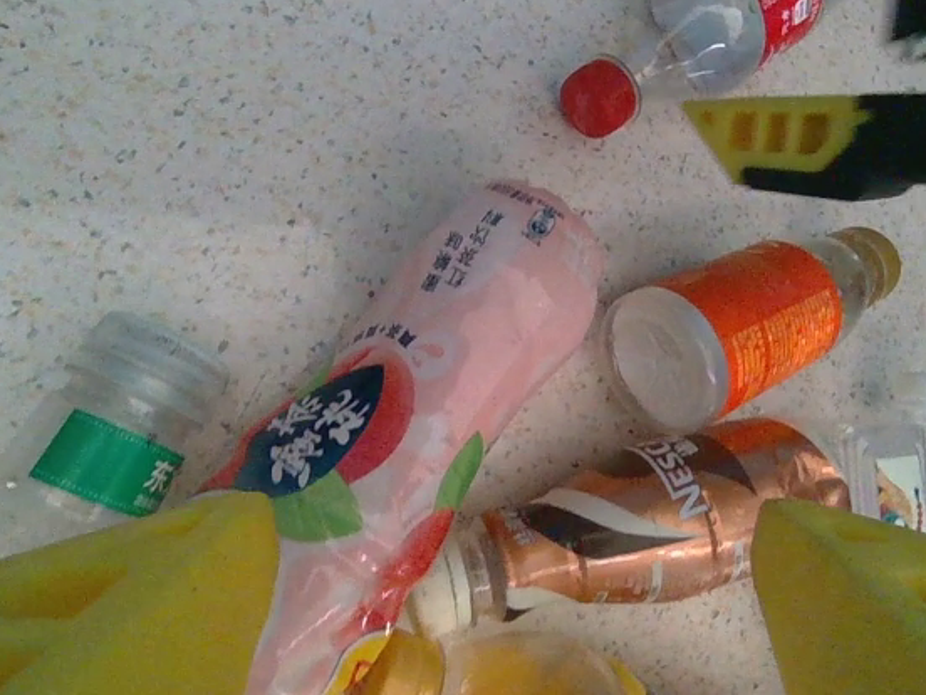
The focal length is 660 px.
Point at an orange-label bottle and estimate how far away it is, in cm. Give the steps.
Location: (769, 301)
Edge pixels: (732, 253), (789, 375)
Span in pixels = √((789 - 732)² + (375 - 253)²) = 135 px
Physical span ≈ 5.3 cm
Distance = focal length × physical span / span in pixels = 660 × 5.3 / 135 = 25.9 cm
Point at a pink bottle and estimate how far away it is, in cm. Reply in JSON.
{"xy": [366, 464], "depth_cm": 17.3}
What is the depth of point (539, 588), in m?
0.21
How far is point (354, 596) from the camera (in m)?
0.17
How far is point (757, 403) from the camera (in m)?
0.32
